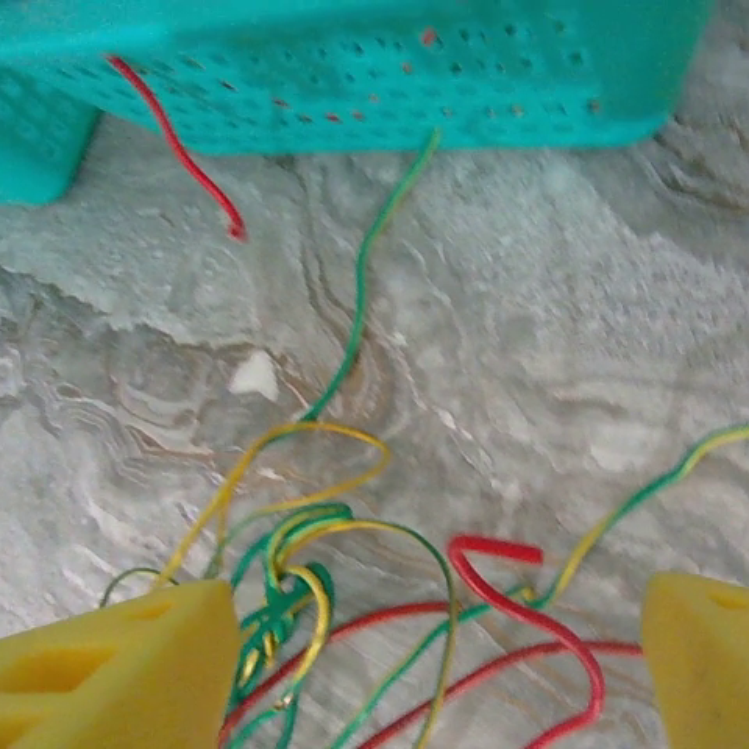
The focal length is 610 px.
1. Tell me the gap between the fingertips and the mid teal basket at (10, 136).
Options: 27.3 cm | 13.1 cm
27.3 cm
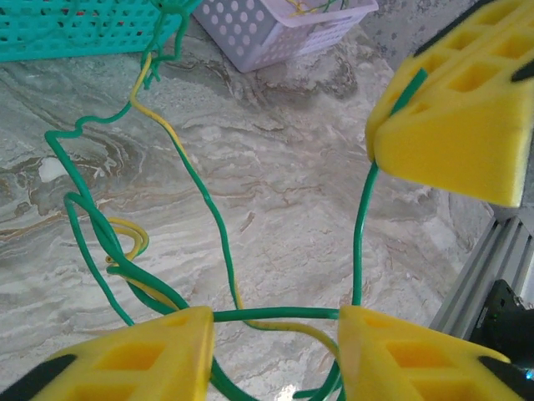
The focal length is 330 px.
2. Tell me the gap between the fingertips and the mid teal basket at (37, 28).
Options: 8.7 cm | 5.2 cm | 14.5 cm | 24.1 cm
24.1 cm
